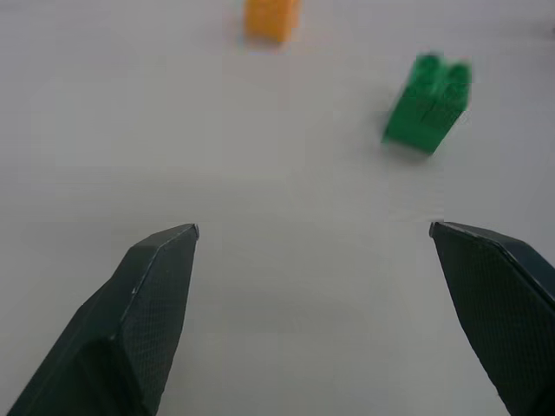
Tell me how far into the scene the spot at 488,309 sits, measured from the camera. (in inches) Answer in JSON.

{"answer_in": 2.9}

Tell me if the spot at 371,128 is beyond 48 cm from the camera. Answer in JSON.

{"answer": false}

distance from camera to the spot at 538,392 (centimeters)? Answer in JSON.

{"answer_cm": 6.1}

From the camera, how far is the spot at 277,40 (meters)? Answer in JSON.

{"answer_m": 0.241}

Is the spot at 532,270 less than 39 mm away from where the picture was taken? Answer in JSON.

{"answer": false}

